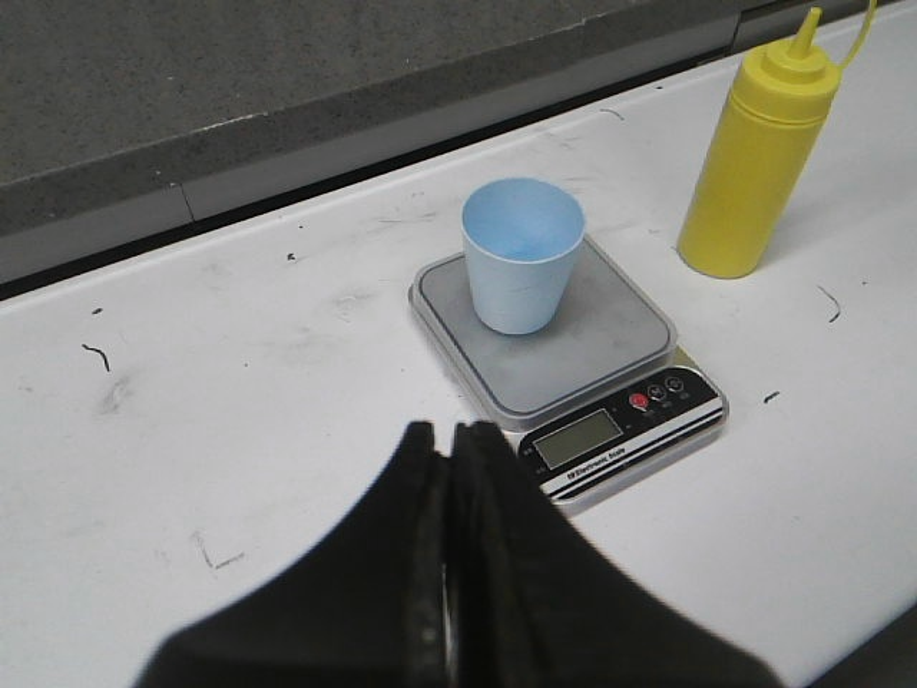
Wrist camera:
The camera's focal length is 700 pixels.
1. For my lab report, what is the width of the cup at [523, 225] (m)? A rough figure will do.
0.06 metres
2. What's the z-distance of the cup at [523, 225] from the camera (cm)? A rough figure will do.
46 centimetres
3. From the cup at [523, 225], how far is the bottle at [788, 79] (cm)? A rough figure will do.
18 centimetres
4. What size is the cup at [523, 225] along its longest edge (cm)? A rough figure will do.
10 centimetres
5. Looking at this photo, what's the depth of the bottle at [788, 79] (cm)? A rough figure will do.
43 centimetres
